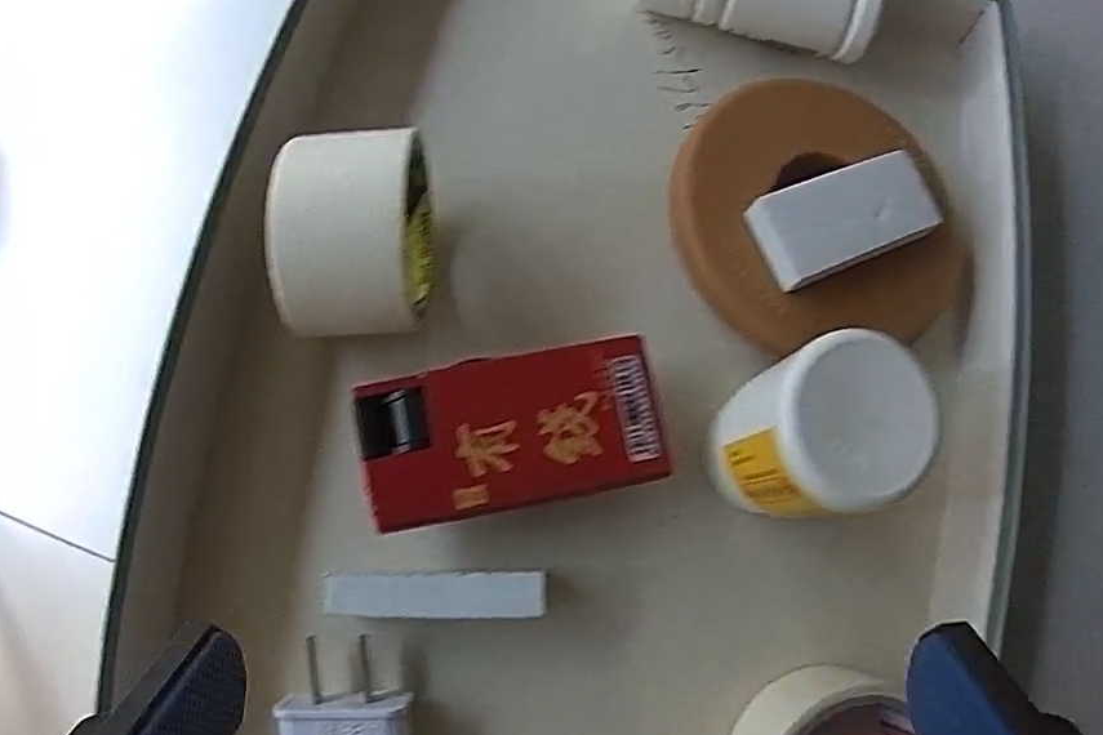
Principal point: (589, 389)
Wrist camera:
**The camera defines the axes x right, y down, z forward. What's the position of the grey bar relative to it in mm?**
[-29, 40, 161]

